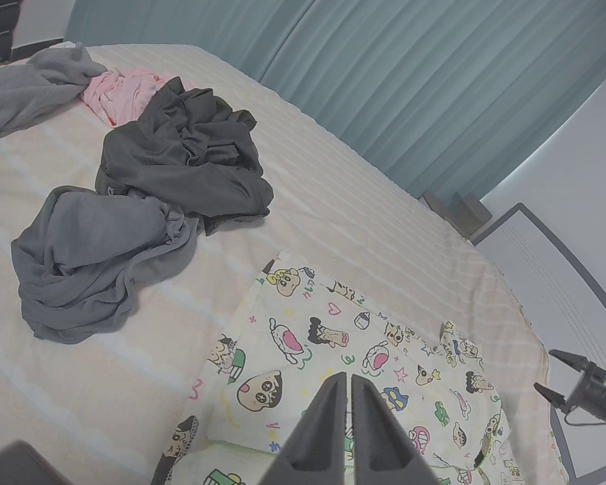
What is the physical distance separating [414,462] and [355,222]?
556 millimetres

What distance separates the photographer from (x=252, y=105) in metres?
0.756

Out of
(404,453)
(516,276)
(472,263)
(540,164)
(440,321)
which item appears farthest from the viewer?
(540,164)

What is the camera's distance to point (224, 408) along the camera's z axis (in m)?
0.168

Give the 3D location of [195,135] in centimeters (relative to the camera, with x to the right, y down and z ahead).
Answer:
(-15.3, -14.8, 31.0)

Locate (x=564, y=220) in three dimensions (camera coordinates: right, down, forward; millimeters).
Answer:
(1372, -144, 790)

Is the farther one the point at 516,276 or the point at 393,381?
the point at 516,276

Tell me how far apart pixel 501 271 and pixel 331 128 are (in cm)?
131.8

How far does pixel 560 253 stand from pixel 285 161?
134.0 centimetres

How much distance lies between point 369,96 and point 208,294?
139.9 centimetres

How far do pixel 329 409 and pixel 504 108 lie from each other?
5.986ft

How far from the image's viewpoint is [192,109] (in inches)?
12.38

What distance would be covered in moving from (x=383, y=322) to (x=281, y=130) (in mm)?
655

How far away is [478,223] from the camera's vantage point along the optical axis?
4.299 feet

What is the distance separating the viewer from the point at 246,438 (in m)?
0.157

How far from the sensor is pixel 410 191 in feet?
5.145

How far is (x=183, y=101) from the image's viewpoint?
0.976 feet

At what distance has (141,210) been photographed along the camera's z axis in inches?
7.93

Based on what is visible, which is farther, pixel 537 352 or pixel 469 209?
pixel 469 209

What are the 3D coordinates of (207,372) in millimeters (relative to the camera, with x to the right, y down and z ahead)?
(-88, 112, 190)

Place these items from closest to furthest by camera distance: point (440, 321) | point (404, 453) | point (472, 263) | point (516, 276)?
point (404, 453) < point (440, 321) < point (472, 263) < point (516, 276)

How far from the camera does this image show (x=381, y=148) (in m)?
1.400

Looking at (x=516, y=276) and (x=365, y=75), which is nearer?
(x=516, y=276)
